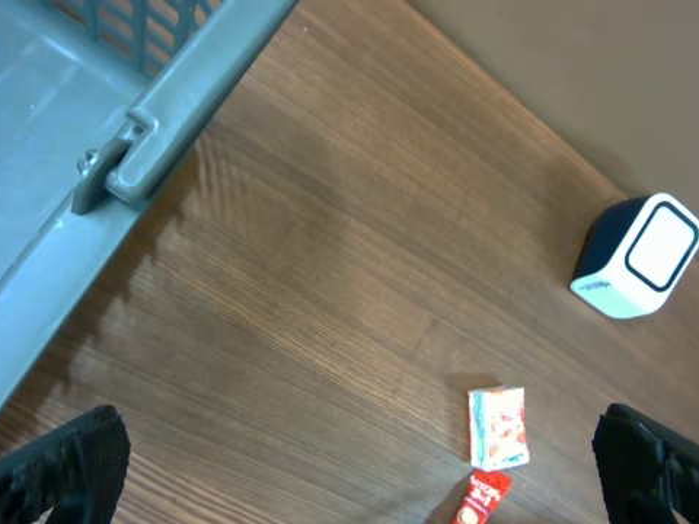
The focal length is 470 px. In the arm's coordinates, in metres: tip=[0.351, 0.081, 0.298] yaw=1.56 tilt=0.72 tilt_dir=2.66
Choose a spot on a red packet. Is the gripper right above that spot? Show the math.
Red packet: pixel (490, 482)
Spot straight below the gripper: (215, 366)
Offset right in the image ≈ 0.257 m
Offset up in the image ≈ -0.110 m
Image right, in the arm's axes = (cos(yaw), sin(yaw)) = (cos(1.56), sin(1.56)) = (0.011, 1.000)
Image up, in the arm's axes = (-sin(yaw), cos(yaw)) = (-1.000, 0.011)
Move = offset right × image right + offset up × image up = 0.257 × (0.011, 1.000) + (-0.110) × (-1.000, 0.011) = (0.113, 0.256) m
Goal = tip + move = (0.351, 0.081) + (0.113, 0.256) = (0.464, 0.337) m
Distance to move = √(0.113² + 0.256²) = 0.280 m
Lined up (within 0.02 m)? 0.280 ≥ 0.02, so no
